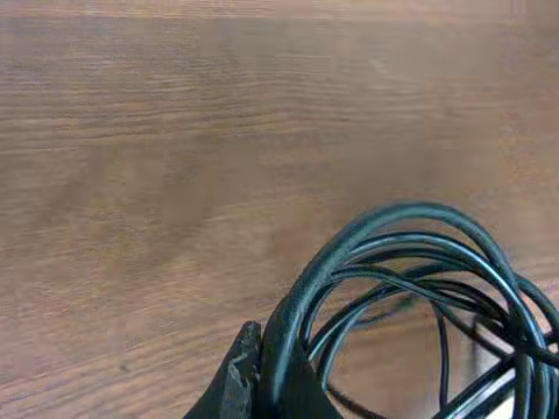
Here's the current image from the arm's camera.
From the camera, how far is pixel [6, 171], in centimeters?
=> About 23.2cm.
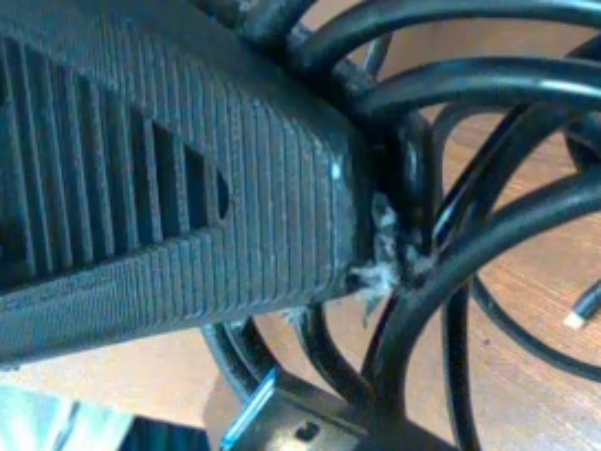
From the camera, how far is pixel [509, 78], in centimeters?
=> About 6.8cm.
